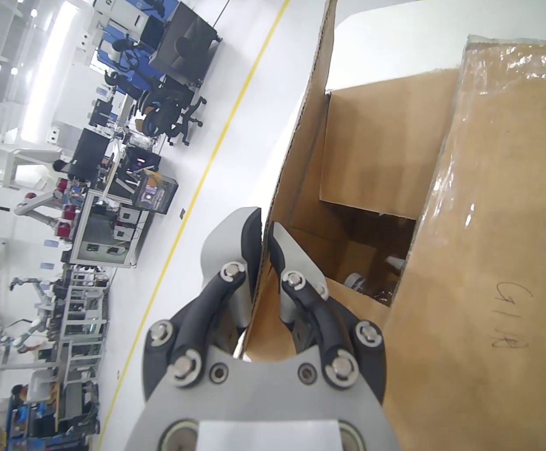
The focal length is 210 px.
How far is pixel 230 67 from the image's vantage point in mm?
2425

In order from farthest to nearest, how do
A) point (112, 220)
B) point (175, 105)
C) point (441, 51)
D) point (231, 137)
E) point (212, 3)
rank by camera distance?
point (212, 3)
point (112, 220)
point (175, 105)
point (231, 137)
point (441, 51)

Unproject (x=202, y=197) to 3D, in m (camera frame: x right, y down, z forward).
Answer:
(-0.735, -0.295, 2.160)

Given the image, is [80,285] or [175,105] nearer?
[175,105]

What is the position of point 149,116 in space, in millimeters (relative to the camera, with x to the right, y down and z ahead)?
(-1850, -1634, 2973)

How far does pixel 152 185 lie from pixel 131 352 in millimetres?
2288

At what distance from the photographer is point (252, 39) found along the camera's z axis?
7.234 feet

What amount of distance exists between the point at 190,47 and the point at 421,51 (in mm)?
3474

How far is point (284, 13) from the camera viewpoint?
1.863m

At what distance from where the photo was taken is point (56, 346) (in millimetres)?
3403

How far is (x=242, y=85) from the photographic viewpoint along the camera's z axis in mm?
2113

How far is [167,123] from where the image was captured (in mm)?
2664

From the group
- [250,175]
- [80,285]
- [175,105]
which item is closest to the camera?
[250,175]

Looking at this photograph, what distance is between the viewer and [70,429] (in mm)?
2974

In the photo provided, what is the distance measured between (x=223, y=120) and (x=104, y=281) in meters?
4.765

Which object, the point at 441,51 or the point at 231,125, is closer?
the point at 441,51

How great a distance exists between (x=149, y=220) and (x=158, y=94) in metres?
1.865

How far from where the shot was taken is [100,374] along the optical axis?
3684 mm

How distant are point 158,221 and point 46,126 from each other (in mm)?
4409

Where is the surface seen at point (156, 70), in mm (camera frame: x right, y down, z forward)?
(-1852, -2465, 3121)

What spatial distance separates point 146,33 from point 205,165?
2.200 metres

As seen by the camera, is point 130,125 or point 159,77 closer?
point 159,77

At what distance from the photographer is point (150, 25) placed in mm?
2561
